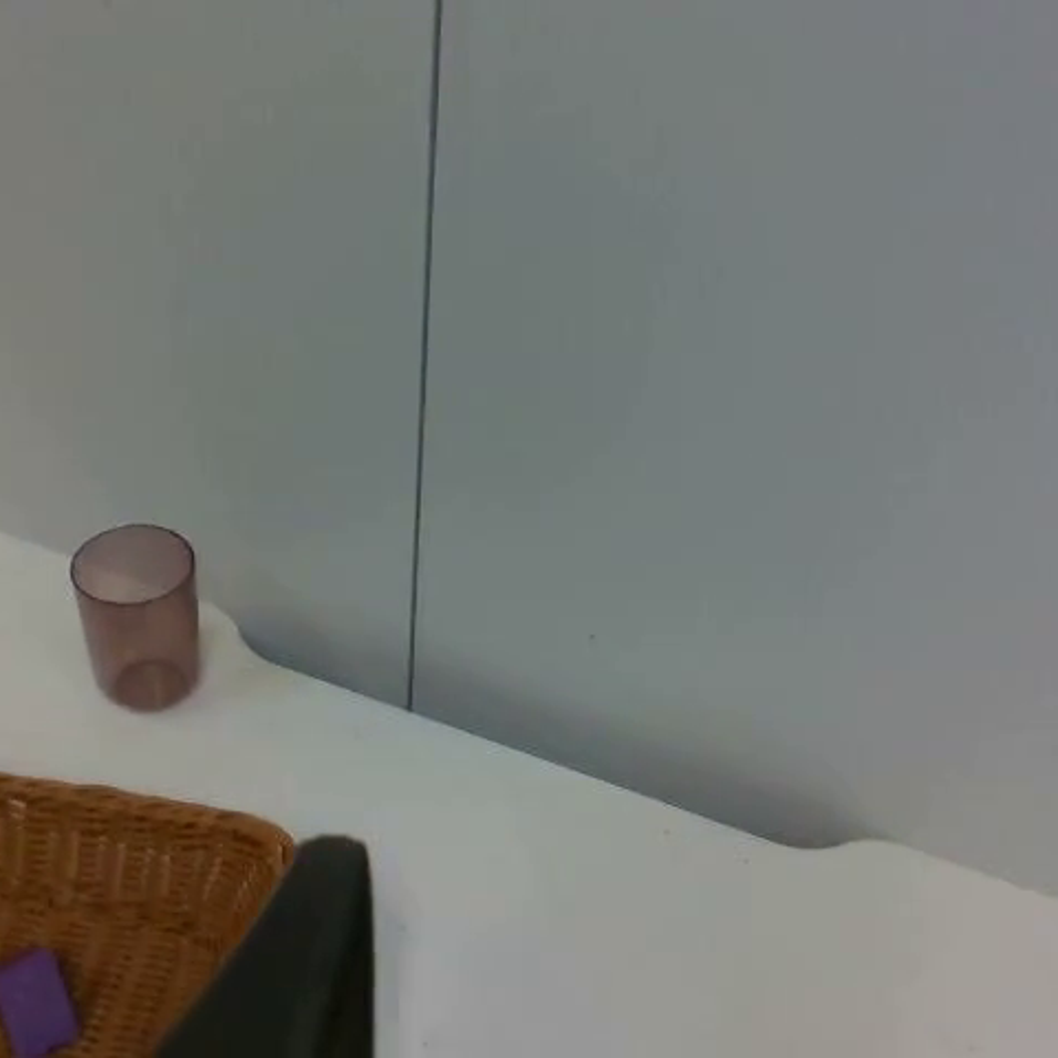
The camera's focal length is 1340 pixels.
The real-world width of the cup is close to 6.5 centimetres.
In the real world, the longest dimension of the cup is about 11.1 centimetres.
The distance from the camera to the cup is 75.3 centimetres.
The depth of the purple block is 62.3 centimetres.
